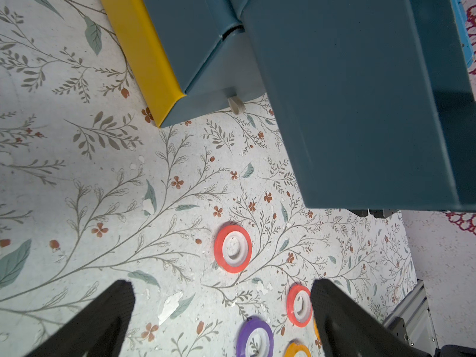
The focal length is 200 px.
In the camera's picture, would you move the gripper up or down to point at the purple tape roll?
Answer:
Down.
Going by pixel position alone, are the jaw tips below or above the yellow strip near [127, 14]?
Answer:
Below.
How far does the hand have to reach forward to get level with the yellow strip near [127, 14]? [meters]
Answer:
0.160 m.
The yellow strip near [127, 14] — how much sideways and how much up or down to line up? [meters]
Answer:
0.090 m left; 0.130 m up.
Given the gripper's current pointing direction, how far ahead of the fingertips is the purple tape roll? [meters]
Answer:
0.084 m.
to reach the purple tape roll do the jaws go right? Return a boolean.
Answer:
True
